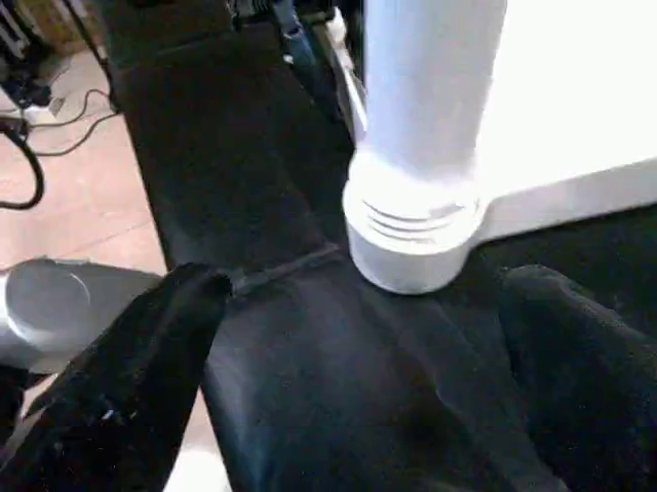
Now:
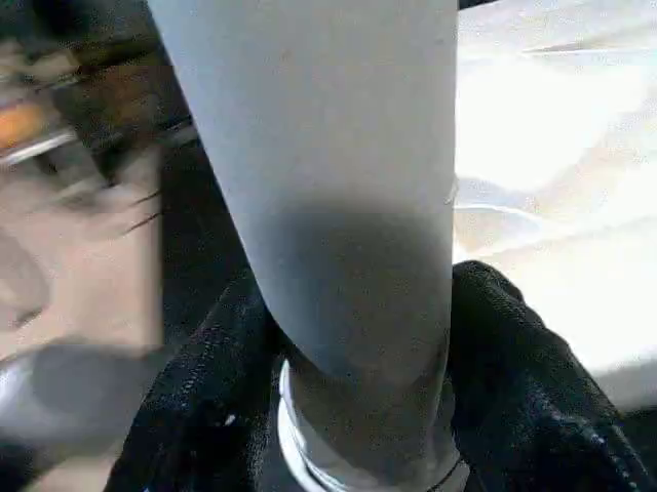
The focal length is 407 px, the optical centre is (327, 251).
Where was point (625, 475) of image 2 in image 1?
on the gripper
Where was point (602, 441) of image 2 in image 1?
on the gripper
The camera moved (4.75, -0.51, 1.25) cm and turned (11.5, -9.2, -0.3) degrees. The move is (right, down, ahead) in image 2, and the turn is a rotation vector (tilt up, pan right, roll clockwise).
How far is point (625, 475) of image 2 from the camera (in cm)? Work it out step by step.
Match in image 1: it moves with the camera, so can't triangulate
Depth ≈ 5.3 cm
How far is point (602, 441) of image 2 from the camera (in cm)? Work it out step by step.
Match in image 1: it moves with the camera, so can't triangulate
Depth ≈ 5.6 cm
